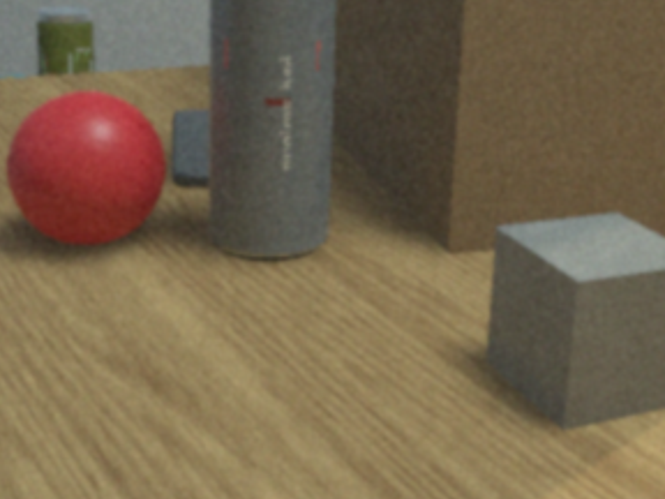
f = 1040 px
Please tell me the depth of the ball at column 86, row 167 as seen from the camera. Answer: Close to 17.0 inches.
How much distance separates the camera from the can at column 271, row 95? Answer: About 16.7 inches from the camera.
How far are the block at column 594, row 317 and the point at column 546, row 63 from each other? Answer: 6.5 inches
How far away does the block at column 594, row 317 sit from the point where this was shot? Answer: The camera is 12.5 inches from the block at column 594, row 317.
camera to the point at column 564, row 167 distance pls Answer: The depth is 18.4 inches.
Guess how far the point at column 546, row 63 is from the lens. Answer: 17.6 inches from the camera.
